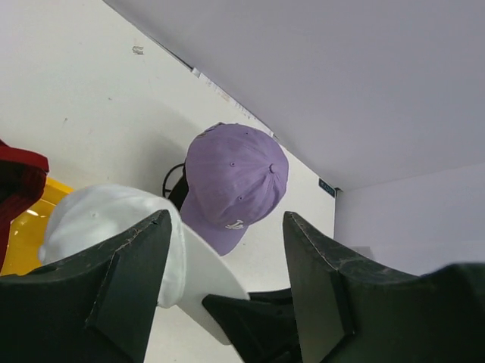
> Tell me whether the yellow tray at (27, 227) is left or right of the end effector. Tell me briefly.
The yellow tray at (27, 227) lies to the gripper's left.
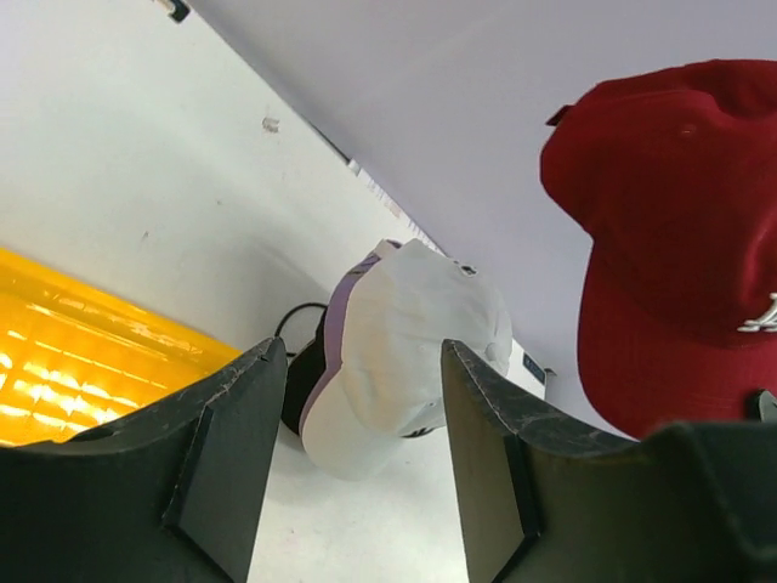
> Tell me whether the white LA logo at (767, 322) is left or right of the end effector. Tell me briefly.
The white LA logo at (767, 322) lies to the gripper's right.
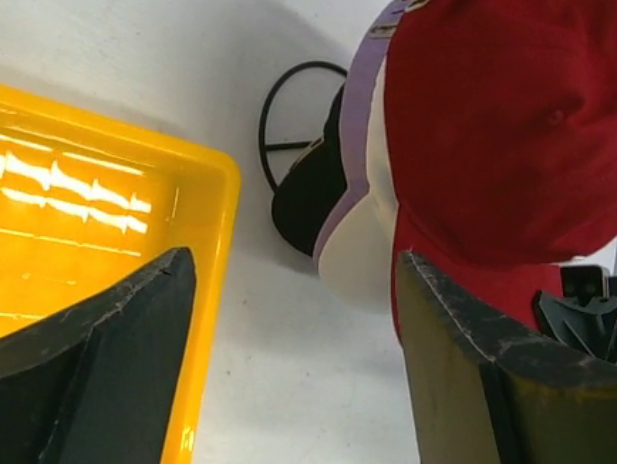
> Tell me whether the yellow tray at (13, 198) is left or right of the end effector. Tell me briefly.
The yellow tray at (13, 198) lies to the gripper's left.
